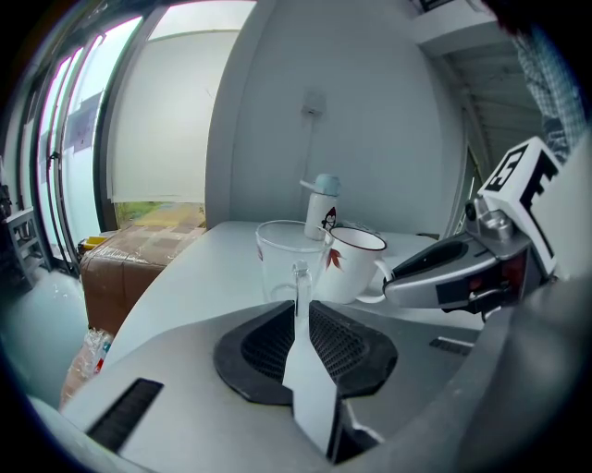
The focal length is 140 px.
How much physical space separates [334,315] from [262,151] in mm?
549

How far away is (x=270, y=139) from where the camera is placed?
456mm

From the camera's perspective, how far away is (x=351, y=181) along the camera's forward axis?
606 millimetres

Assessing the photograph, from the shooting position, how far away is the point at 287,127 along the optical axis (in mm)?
452

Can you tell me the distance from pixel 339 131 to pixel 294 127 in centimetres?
19.8

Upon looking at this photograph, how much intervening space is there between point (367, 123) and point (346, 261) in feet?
2.381

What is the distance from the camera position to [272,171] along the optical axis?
19.73 inches

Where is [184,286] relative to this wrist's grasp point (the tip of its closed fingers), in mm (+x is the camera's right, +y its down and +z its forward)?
(-177, 25, 57)

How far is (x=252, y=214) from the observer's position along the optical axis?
53.7 cm

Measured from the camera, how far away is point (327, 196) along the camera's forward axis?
0.345 metres

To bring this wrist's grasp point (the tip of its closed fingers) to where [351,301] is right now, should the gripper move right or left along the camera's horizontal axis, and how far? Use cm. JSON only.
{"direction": "right", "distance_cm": 6.8}

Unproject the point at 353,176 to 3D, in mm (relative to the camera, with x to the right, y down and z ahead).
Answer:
(262, -270, 600)

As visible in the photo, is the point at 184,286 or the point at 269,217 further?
the point at 269,217

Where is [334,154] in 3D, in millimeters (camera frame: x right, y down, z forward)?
(157, -343, 542)

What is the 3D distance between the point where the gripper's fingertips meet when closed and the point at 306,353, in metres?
0.073

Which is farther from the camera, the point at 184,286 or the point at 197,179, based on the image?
the point at 197,179

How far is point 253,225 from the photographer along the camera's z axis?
1.489ft

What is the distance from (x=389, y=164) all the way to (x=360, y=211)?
0.320m

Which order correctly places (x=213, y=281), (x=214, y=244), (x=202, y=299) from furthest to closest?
(x=214, y=244), (x=213, y=281), (x=202, y=299)

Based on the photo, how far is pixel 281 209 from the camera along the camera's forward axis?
56.4 centimetres

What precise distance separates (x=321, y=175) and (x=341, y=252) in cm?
25.9

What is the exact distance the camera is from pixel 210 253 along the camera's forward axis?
0.851 feet

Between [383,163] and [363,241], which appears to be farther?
[383,163]

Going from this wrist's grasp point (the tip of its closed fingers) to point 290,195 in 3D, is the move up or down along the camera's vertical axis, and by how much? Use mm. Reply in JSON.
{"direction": "up", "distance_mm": 213}

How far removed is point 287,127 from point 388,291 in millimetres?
587

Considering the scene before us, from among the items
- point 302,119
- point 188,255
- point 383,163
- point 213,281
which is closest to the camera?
point 213,281

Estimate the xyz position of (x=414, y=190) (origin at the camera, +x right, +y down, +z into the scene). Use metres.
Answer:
(0.776, -0.290, 0.743)
